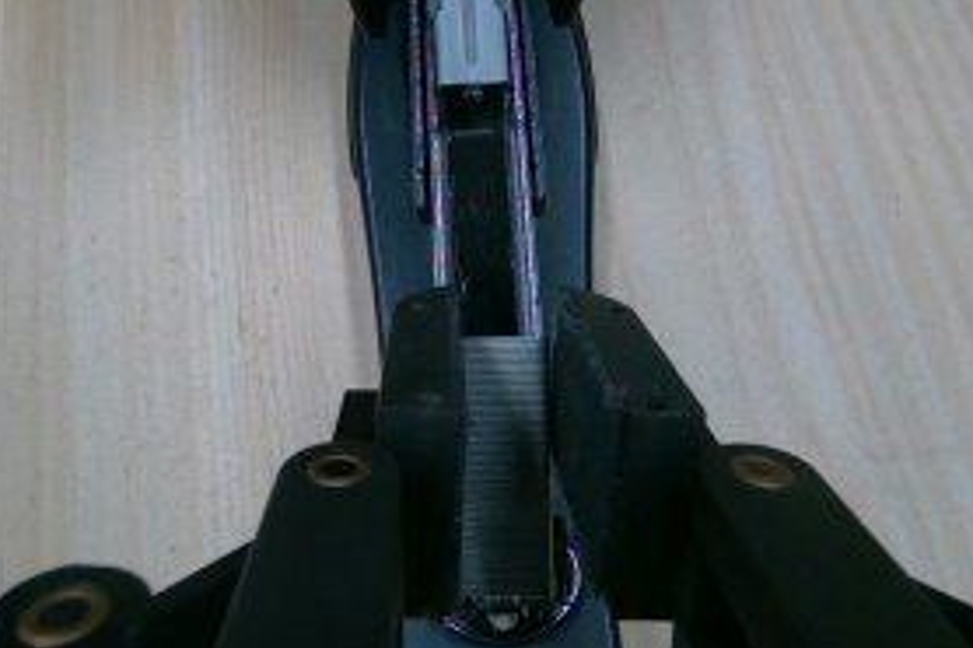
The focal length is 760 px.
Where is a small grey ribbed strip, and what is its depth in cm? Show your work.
Position in the image: (505, 464)
Edges: (505, 338), (505, 597)
Apparent span = 597 − 338 = 259 px
Physical span ≈ 3.4 cm
Distance from the camera = focal length × physical span / apparent span = 760 × 3.4 / 259 = 10.0 cm
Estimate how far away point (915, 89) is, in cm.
17.2
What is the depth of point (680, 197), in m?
0.168
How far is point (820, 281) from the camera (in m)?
0.161
